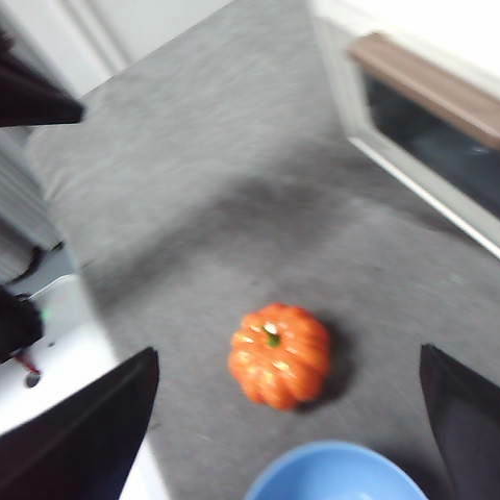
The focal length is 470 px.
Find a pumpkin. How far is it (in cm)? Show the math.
Position in the image: (278, 359)
Opposite edges: (231, 338), (329, 372)
Span in pixels = √((329 - 231)² + (372 - 338)²) = 104 px
Actual span ≈ 8.5 cm
Distance from the camera = focal length · actual span / span in pixels = 470 · 8.5 / 104 = 38.4 cm
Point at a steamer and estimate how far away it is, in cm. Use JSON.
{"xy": [468, 116], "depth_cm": 25.6}
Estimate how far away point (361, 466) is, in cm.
33.0
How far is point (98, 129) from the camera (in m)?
0.69
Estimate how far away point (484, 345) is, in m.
0.38
